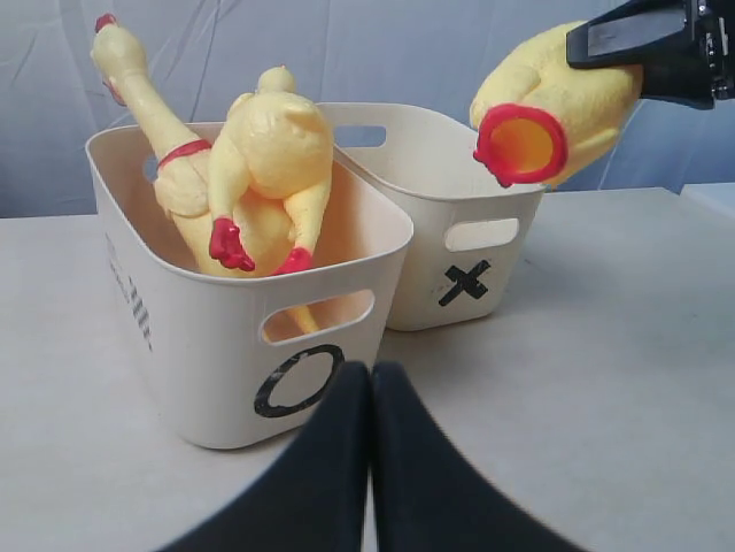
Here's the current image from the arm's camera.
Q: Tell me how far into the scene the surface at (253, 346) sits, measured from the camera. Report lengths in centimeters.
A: 32.6 cm
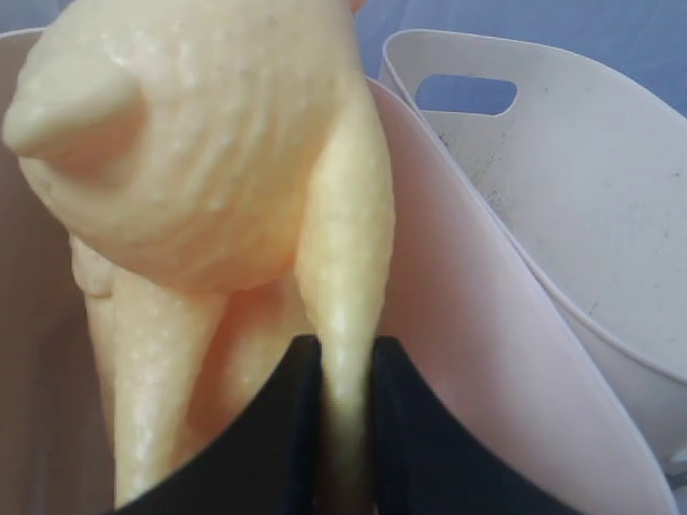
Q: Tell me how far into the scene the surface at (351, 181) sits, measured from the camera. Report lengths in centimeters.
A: 10.8 cm
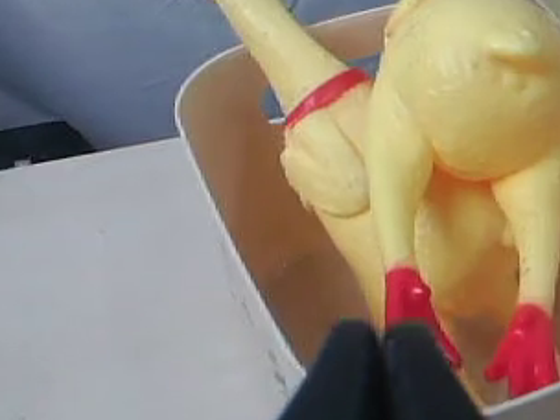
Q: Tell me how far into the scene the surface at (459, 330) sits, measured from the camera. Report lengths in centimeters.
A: 39.0 cm
